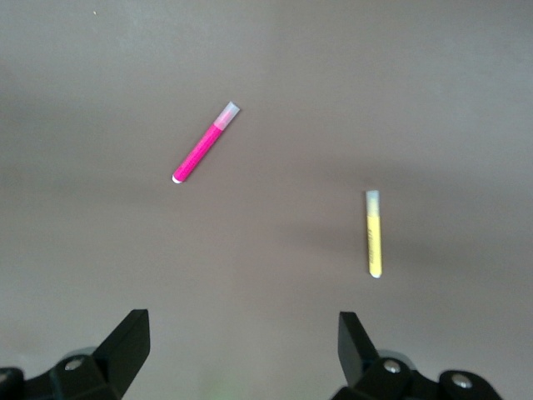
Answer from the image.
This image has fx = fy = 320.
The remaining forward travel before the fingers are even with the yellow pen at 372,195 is 11.0 in.
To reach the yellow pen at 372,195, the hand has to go right.
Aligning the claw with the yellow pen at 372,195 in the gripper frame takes 6.1 in right and 1.4 in up.
